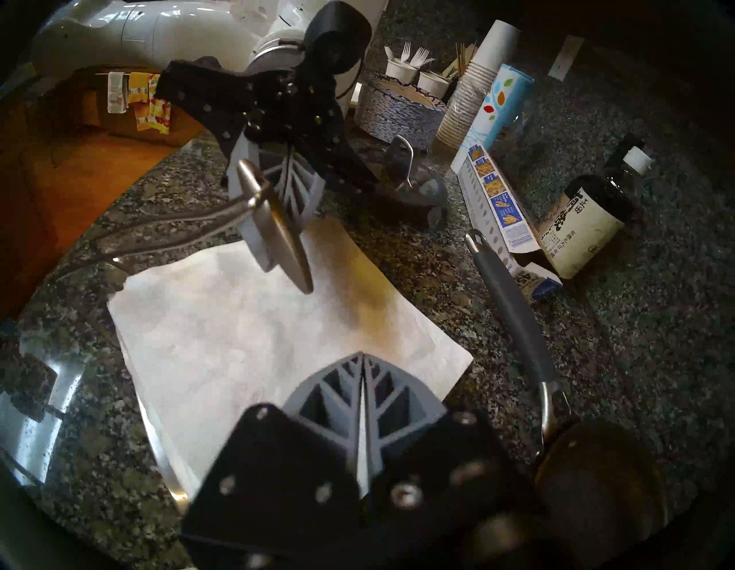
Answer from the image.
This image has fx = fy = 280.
From the lens, the spot at pixel x=594, y=467 is about 18.4 cm away.
From the lens, the spot at pixel x=549, y=475 is about 15.9 cm away.
From the lens, the spot at pixel x=595, y=456 is about 18.7 cm away.
From the lens, the spot at pixel x=289, y=10 is about 22.8 cm away.
From the lens, the spot at pixel x=282, y=80 is about 14.1 cm away.
